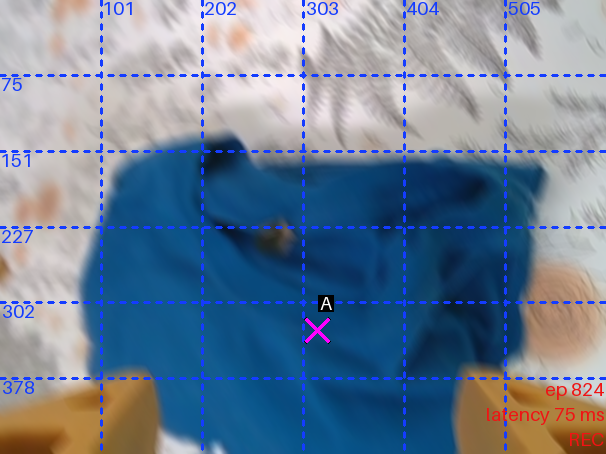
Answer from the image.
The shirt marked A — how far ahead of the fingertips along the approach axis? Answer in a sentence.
Measured along the approach axis, the fingertips are short of the shirt marked A by 0.093 metres.
